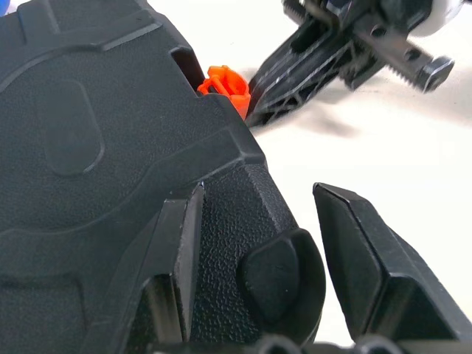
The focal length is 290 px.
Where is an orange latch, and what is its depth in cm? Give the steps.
Position in the image: (226, 82)
Edges: (208, 76), (249, 102)
Size in pixels = √((249 - 208)² + (102 - 76)²) = 49 px
Real size ≈ 2.5 cm
Distance = focal length × real size / size in pixels = 290 × 2.5 / 49 = 14.8 cm
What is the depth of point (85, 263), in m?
0.102
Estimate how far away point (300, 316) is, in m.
0.092
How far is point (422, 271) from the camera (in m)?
0.062
